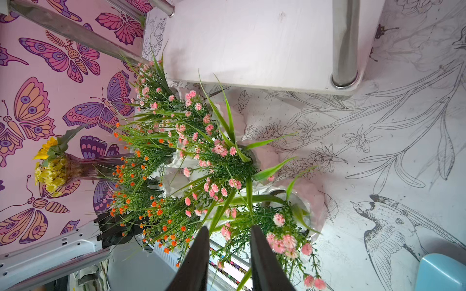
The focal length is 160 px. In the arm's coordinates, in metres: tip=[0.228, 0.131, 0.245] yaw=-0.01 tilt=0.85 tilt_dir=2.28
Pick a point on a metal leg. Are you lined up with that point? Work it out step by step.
Metal leg: at (345, 9)
Where the gripper would land if lowered straight down: (283, 206)
Error right in the image ≈ 0.064 m
Error up in the image ≈ 0.139 m
Image right, in the arm's axes = (cos(yaw), sin(yaw)) = (cos(-0.01), sin(-0.01)) = (1.000, -0.010)
Image up, in the arm's axes = (-sin(yaw), cos(yaw)) = (0.010, 1.000)
Move = error right * image right + error up * image up = 0.064 * (1.000, -0.010) + 0.139 * (0.010, 1.000) = (0.065, 0.138) m
New position = tip + move = (0.228, 0.131) + (0.065, 0.138) = (0.293, 0.269) m
Length of the move = sqrt(0.065^2 + 0.138^2) = 0.153 m
Lined up (within 0.02 m)? 0.153 >= 0.02, so no
